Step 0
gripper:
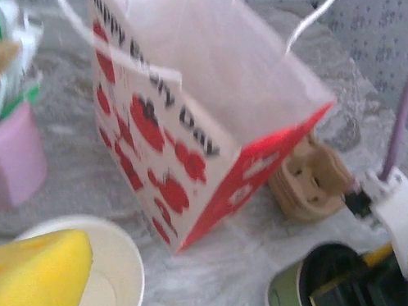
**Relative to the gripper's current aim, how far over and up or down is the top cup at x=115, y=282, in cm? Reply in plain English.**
Roughly 12 cm to the left and 17 cm down.

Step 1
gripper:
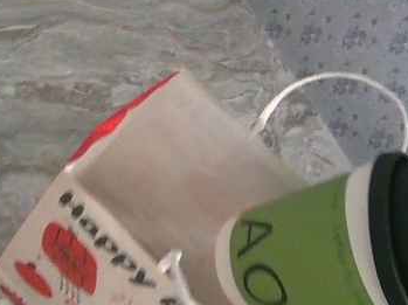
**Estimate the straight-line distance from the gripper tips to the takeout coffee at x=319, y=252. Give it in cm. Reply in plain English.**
The fingertips are 15 cm from the takeout coffee at x=319, y=252.

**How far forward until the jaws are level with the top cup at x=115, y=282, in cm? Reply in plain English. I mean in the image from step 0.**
12 cm along the approach axis.

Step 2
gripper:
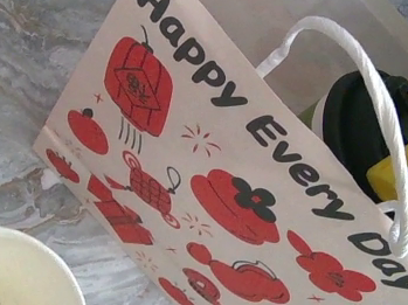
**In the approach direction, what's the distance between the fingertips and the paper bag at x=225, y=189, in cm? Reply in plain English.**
14 cm forward.

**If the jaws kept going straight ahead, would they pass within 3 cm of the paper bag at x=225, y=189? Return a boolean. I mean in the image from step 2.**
False

